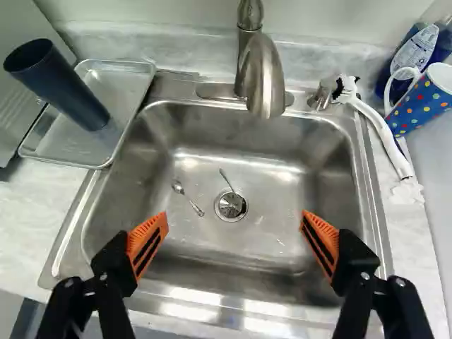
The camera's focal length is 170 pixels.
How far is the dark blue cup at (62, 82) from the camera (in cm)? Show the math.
True size ≈ 7.7 cm
Endpoints: (47, 102), (73, 70)
Size in pixels = √((73 − 47)² + (102 − 70)²) = 41 px
Distance = focal length × true size / size in pixels = 170 × 7.7 / 41 = 31.9 cm
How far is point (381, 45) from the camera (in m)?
0.388
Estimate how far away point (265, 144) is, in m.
0.540
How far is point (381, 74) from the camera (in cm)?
40.3
